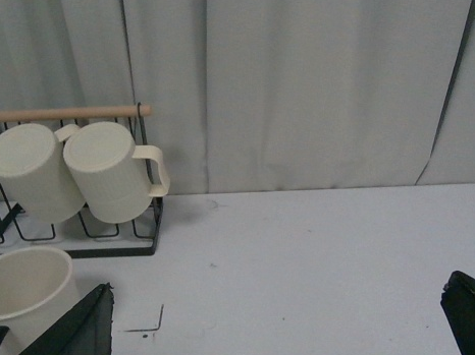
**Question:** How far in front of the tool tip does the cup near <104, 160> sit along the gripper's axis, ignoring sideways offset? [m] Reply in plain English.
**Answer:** The remaining forward travel before the fingers are even with the cup near <104, 160> is 0.308 m.

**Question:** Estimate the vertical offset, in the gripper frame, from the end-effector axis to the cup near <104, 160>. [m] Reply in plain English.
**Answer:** The gripper's vertical error to the cup near <104, 160>, expressed in its own frame, is 0.110 m down.

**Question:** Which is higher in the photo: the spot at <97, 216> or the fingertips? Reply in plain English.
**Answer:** In the photo, the spot at <97, 216> appears higher than the fingertips.

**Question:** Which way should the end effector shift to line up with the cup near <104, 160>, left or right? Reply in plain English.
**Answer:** With respect to the fingers, the cup near <104, 160> is located on the left.

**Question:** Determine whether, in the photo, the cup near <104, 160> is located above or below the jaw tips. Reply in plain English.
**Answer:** In the photo, the cup near <104, 160> is above the jaw tips.

